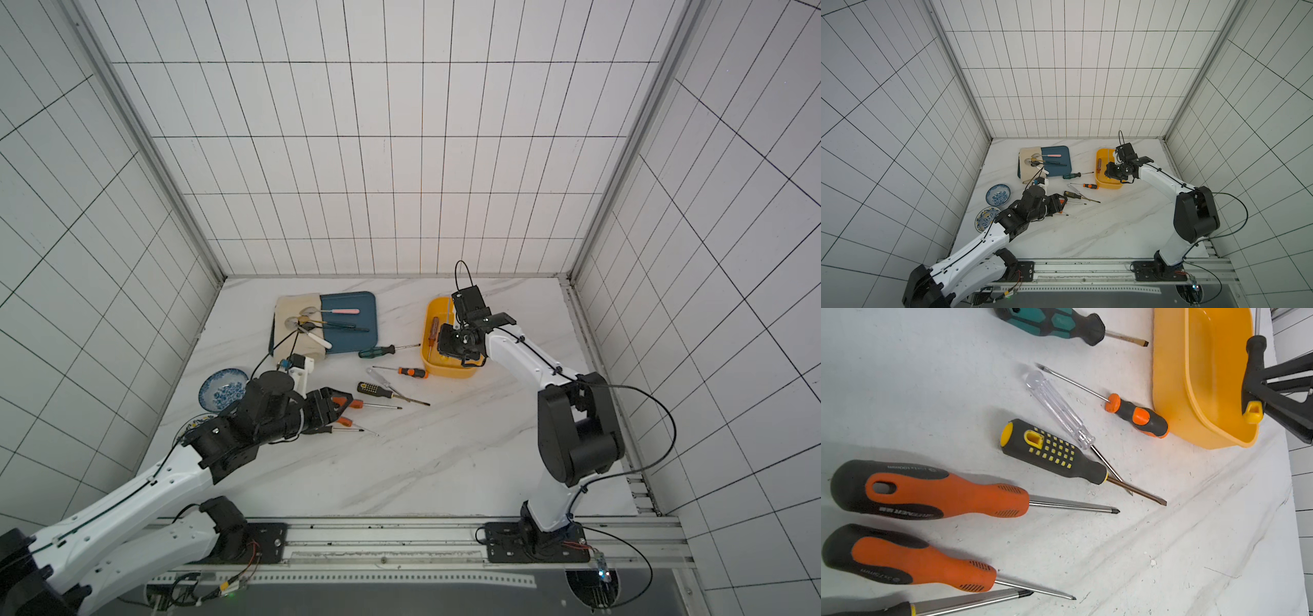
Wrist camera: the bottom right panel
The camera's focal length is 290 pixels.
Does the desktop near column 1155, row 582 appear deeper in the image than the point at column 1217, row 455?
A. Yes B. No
B.

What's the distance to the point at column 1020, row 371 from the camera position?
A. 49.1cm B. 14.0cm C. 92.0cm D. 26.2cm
D.

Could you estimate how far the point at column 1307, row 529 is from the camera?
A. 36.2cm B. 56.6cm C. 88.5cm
B.

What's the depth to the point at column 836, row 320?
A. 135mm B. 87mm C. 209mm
C.

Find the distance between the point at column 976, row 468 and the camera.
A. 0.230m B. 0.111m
A.

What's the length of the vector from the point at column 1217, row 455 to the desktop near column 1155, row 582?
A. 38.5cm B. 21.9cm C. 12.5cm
B.

